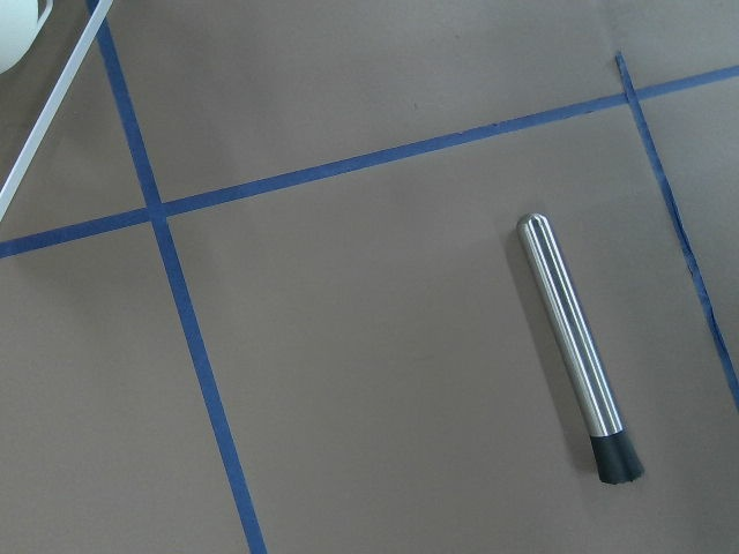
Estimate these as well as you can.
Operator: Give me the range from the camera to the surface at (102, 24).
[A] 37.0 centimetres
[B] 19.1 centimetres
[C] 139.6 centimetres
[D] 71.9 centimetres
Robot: [A]
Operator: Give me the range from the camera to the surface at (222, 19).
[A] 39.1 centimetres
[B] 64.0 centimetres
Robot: [A]
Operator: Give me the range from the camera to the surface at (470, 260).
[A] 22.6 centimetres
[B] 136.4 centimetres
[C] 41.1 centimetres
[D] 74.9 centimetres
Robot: [C]
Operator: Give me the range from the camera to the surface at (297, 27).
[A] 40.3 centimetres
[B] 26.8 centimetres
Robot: [A]
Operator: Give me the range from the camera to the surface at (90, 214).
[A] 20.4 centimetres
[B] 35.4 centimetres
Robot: [B]
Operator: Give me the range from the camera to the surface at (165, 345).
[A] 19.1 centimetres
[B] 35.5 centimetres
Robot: [B]
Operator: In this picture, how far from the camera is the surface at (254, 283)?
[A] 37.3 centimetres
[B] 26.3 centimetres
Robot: [A]
